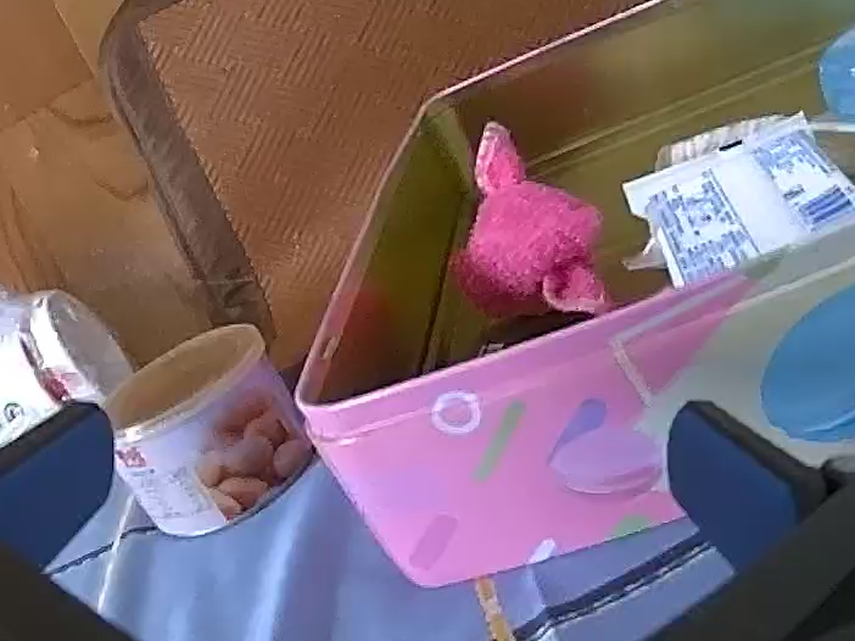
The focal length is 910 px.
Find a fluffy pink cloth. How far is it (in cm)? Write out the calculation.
Location: (526, 229)
Edge pixels: (474, 220), (601, 215)
Size in pixels = √((601 − 474)² + (220 − 215)²) = 127 px
True size ≈ 5.1 cm
Depth = focal length × true size ÷ size in pixels = 910 × 5.1 ÷ 127 = 36.5 cm
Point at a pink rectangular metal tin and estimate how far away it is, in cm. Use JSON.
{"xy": [837, 377], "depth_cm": 20.3}
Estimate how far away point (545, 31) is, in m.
0.573
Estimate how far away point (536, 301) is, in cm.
35.1
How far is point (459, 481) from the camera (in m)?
0.235
